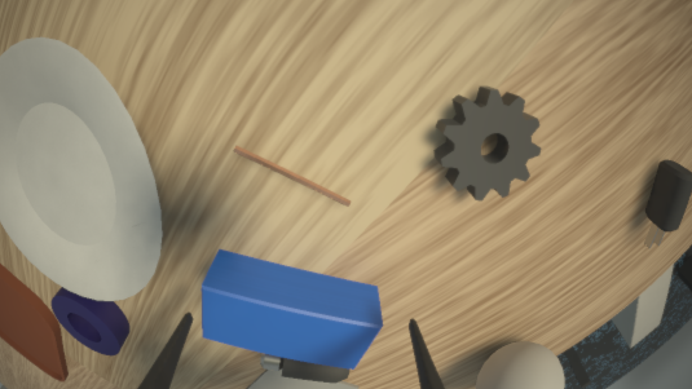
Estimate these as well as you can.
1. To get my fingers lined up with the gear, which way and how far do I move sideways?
right 6.5 centimetres
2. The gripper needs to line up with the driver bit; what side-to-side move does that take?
left 0.3 centimetres
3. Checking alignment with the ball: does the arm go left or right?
right
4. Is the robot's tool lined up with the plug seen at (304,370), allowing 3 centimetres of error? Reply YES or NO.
NO
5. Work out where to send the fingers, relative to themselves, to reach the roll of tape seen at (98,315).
left 13.9 centimetres, down 4.1 centimetres and forward 2.5 centimetres
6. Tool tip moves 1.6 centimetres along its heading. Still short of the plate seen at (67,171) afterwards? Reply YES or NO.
YES
